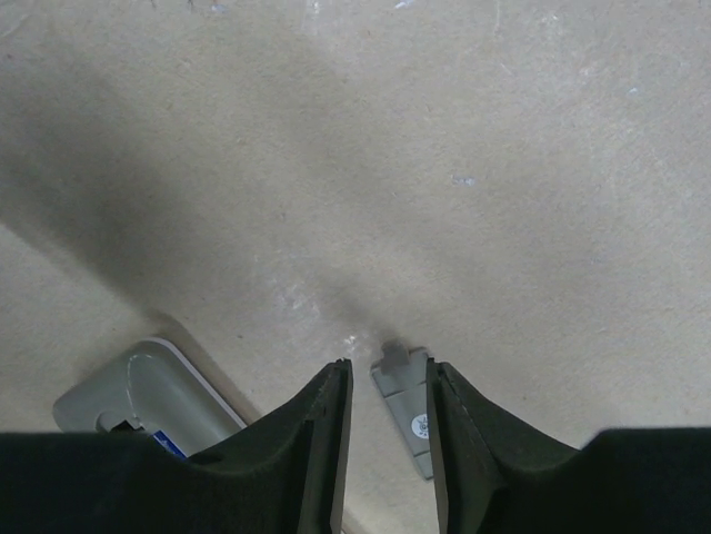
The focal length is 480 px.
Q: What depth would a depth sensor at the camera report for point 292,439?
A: 81mm
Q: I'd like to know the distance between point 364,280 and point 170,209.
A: 69mm
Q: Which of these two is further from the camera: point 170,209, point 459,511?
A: Point 170,209
